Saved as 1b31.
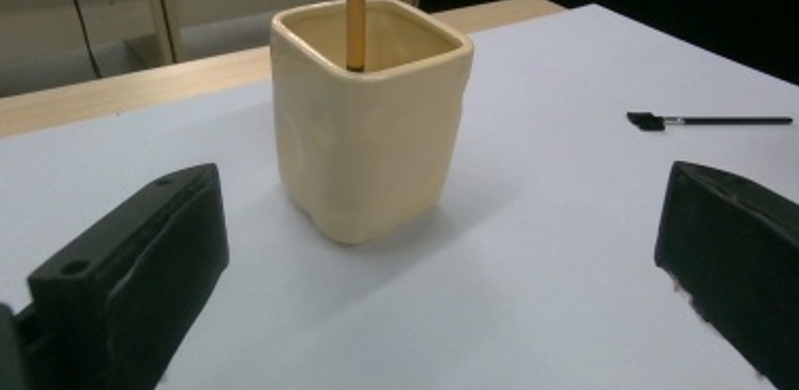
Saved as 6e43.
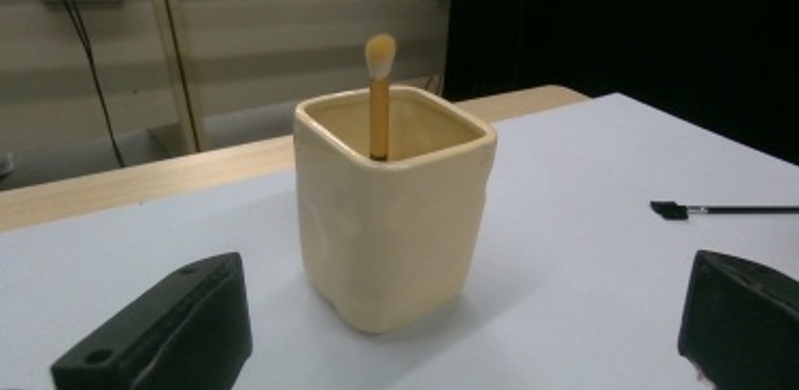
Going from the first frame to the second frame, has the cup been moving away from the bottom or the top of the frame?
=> the top
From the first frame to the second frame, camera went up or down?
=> up
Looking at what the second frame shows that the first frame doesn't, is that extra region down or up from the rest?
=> up
